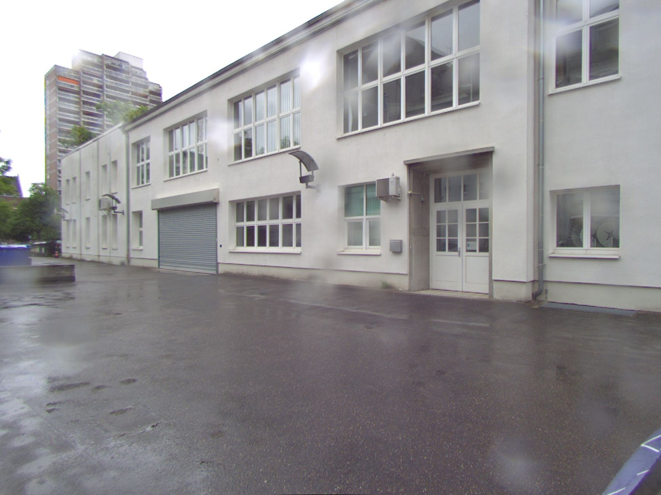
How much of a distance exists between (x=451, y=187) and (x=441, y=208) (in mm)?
2045

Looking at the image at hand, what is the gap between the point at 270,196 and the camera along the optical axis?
53.5 ft

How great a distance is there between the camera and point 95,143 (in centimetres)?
2968

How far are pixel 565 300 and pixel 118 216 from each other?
26.1 meters

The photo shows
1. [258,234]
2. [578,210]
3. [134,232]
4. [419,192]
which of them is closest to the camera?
[419,192]

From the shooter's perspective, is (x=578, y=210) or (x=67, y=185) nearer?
(x=578, y=210)

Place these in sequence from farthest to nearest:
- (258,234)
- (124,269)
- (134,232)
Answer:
(134,232), (124,269), (258,234)

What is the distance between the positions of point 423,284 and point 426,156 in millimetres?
3468

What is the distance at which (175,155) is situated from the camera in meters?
24.2

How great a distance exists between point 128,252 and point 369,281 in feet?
63.7

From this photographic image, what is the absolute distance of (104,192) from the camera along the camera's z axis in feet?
96.5

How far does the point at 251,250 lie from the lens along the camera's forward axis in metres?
16.7

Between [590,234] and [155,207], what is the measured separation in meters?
20.2

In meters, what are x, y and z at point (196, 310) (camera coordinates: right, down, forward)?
(-2.87, 1.29, 8.72)

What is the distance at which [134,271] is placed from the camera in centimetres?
2084

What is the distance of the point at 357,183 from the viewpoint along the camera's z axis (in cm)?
1311

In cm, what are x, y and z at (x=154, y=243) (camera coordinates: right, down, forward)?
(-1000, -21, 2318)

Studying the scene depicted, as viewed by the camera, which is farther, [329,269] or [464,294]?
[329,269]

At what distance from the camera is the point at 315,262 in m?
14.1

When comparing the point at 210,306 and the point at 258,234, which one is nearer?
the point at 210,306

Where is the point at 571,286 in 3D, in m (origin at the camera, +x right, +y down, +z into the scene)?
(5.40, 0.85, 9.27)

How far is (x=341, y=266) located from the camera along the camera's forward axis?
13247mm

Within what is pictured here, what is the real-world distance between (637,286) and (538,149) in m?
3.46
